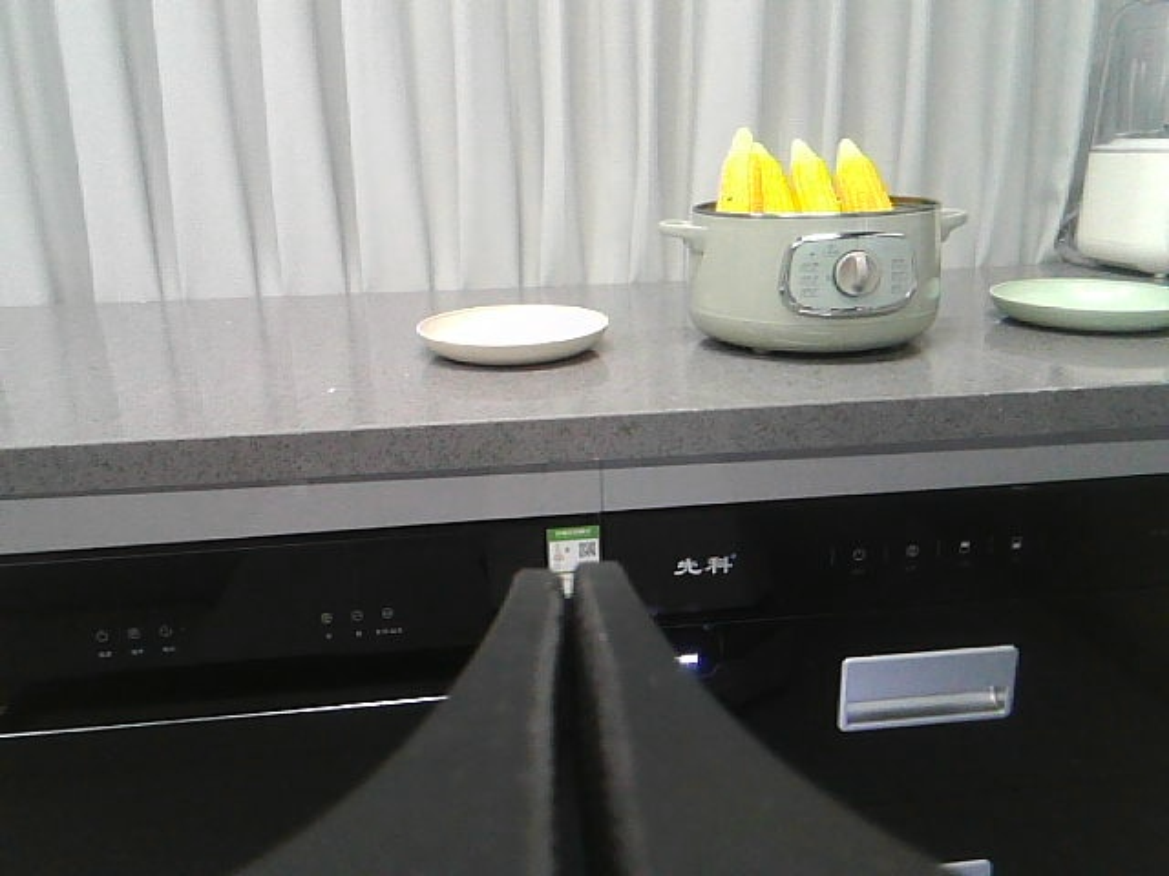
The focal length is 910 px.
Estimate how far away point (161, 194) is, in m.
1.255
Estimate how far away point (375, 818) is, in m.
0.067
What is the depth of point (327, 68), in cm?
126.0
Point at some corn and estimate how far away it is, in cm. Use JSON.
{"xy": [863, 192], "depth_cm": 95.8}
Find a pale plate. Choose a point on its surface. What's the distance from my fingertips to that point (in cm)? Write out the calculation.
Where the fingertips would meet: pixel (564, 628), depth ≈ 12.0 cm
Pale plate: pixel (508, 342), depth ≈ 86.6 cm
Forward = object depth − fingertip depth = 86.6 − 12.0 = 74.6 cm
Right of the fingertips ≈ -5.2 cm
Down from the fingertips ≈ -8.8 cm
Straight-line distance = √(forward² + right² + down²) = √(74.6² + (-5.2)² + (-8.8)²) = 75.3 cm
